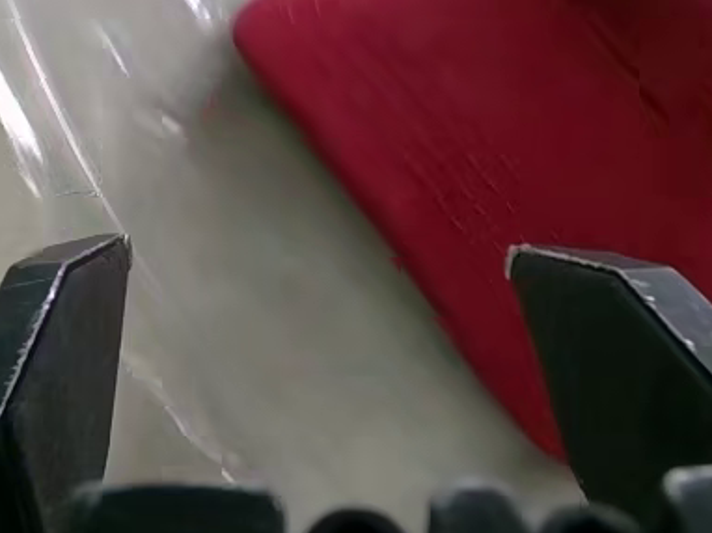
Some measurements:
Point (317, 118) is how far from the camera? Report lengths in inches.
about 6in
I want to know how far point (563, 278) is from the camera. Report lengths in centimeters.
about 9cm
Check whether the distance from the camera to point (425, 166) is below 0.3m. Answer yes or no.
yes
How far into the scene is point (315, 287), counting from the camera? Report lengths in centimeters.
about 14cm
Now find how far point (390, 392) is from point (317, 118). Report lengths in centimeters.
about 6cm
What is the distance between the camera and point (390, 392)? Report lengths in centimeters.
about 14cm
